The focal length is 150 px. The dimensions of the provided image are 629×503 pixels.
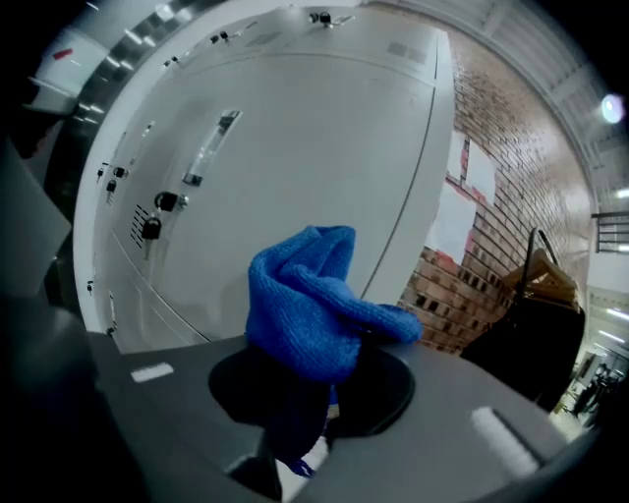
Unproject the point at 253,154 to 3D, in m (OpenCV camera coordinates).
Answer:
(-0.060, -0.093, 0.125)

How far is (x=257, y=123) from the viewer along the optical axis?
4.87 inches

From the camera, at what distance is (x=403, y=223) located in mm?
112

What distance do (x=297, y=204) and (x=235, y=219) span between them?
0.199 feet

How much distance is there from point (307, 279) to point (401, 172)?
12.2 centimetres

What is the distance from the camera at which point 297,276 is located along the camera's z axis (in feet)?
0.231

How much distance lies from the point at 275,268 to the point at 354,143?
0.413 feet

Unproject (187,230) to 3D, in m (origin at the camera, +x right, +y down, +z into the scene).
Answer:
(-0.143, -0.022, 0.136)

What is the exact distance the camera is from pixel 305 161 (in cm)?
12.0

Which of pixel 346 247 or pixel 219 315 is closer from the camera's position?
pixel 346 247

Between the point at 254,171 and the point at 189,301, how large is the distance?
16.2cm

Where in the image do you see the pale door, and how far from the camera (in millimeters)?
[296,178], 121 millimeters

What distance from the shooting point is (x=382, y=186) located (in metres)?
0.114

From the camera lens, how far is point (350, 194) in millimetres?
117

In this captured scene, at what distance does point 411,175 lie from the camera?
110 millimetres

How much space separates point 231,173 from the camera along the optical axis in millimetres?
127

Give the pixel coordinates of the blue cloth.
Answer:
(310,306)

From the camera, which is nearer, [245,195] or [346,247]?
[346,247]
